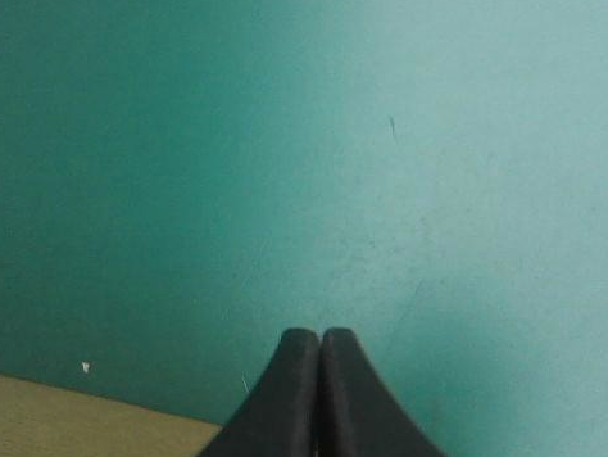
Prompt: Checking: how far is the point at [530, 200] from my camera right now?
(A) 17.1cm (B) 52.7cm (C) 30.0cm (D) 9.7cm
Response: (C) 30.0cm

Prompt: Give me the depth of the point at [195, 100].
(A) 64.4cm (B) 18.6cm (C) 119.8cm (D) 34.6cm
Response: (D) 34.6cm

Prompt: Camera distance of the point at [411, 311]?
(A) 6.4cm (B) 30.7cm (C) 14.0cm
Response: (B) 30.7cm

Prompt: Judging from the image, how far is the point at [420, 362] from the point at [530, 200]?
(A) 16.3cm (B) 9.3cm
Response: (B) 9.3cm

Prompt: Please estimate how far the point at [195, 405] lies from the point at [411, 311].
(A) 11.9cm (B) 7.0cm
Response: (A) 11.9cm

